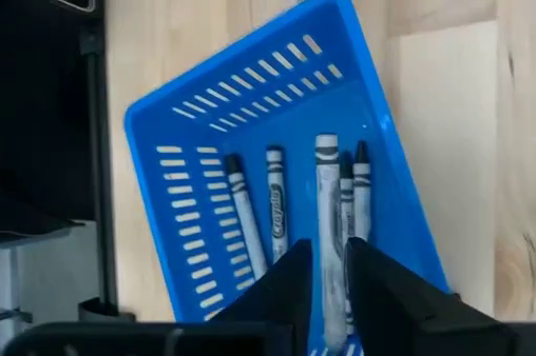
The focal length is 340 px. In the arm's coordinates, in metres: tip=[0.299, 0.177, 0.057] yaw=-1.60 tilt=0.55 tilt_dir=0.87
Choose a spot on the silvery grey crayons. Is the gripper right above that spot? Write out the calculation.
Silvery grey crayons: pixel (276, 200)
Spot straight below the gripper: (379, 226)
Error right in the image ≈ -0.052 m
Error up in the image ≈ 0.011 m
Image right, in the arm's axes = (cos(yaw), sin(yaw)) = (cos(-1.60), sin(-1.60)) = (-0.029, -1.000)
Image up, in the arm's axes = (-sin(yaw), cos(yaw)) = (1.000, -0.029)
Move = error right × image right + error up × image up = -0.052 × (-0.029, -1.000) + 0.011 × (1.000, -0.029) = (0.013, 0.052) m
Target = tip + move = (0.299, 0.177) + (0.013, 0.052) = (0.312, 0.229) m
Length of the move = √(0.013² + 0.052²) = 0.054 m
Lined up (within 0.02 m)? 0.054 ≥ 0.02, so no
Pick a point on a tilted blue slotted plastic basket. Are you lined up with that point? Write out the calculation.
Tilted blue slotted plastic basket: pixel (192, 117)
Spot straight below the gripper: (379, 226)
Error right in the image ≈ -0.085 m
Error up in the image ≈ 0.054 m
Image right, in the arm's axes = (cos(yaw), sin(yaw)) = (cos(-1.60), sin(-1.60)) = (-0.029, -1.000)
Image up, in the arm's axes = (-sin(yaw), cos(yaw)) = (1.000, -0.029)
Move = error right × image right + error up × image up = -0.085 × (-0.029, -1.000) + 0.054 × (1.000, -0.029) = (0.056, 0.083) m
Target = tip + move = (0.299, 0.177) + (0.056, 0.083) = (0.355, 0.260) m
Length of the move = √(0.056² + 0.083²) = 0.100 m
Lined up (within 0.02 m)? 0.100 ≥ 0.02, so no
